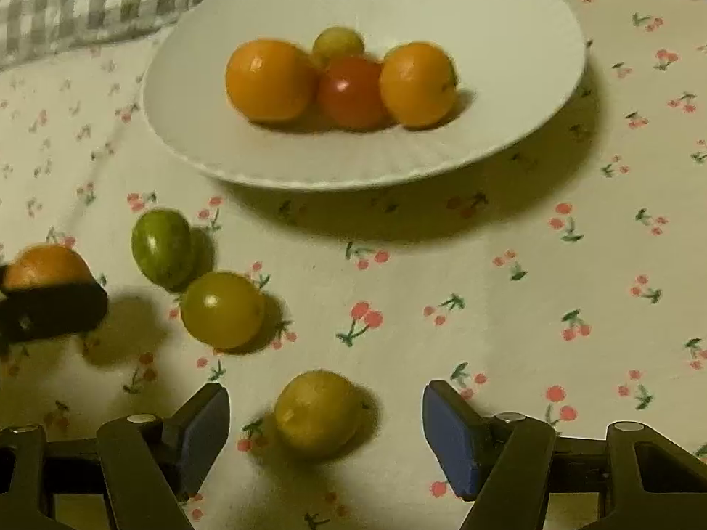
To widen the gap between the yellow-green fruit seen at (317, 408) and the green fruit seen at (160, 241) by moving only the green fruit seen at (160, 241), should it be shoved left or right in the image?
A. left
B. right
A
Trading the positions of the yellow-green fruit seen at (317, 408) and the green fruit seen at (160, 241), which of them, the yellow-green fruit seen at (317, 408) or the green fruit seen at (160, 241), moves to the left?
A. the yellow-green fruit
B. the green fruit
A
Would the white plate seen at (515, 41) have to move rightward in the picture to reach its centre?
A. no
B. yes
A
